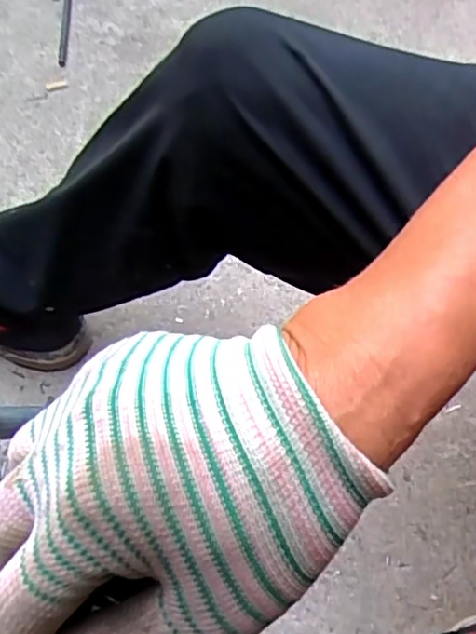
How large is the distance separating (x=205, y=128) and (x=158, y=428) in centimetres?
26.5

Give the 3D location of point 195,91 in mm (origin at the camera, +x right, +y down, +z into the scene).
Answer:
(-27, -143, 385)

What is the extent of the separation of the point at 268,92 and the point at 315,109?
0.100 feet

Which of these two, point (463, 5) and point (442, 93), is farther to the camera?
point (463, 5)

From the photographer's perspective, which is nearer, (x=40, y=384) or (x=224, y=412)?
(x=224, y=412)

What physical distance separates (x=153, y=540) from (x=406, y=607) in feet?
1.797

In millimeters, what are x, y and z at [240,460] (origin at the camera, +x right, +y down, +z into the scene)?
(1, 41, 170)

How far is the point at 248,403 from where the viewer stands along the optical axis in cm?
18.1

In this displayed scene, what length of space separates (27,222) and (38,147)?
0.402m

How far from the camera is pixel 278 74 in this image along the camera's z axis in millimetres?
361

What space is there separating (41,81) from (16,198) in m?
0.218

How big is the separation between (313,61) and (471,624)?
550 millimetres

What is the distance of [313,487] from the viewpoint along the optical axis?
0.172 m

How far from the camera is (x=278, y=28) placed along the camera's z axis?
0.372 meters

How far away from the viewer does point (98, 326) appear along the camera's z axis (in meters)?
0.760

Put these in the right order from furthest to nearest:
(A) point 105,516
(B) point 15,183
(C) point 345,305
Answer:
(B) point 15,183 → (C) point 345,305 → (A) point 105,516

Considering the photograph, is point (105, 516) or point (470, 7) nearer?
point (105, 516)

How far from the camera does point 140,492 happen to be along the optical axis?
0.164 meters

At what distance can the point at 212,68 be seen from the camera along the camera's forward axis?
1.227 ft

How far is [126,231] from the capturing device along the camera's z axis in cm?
49.0

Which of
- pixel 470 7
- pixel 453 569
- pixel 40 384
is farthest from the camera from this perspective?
pixel 470 7

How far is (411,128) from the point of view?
14.14 inches

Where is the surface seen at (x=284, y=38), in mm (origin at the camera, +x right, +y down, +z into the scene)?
(29, -169, 366)
